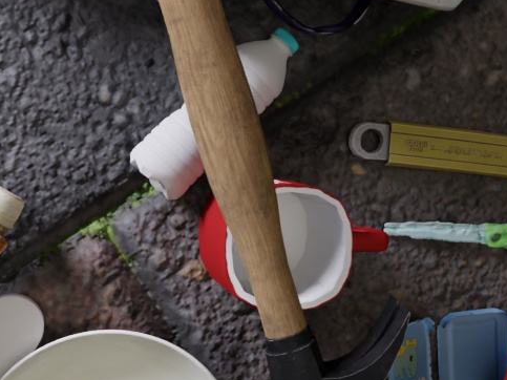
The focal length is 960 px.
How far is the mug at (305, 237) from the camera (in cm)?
64.1
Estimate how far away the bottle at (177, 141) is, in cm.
64.6
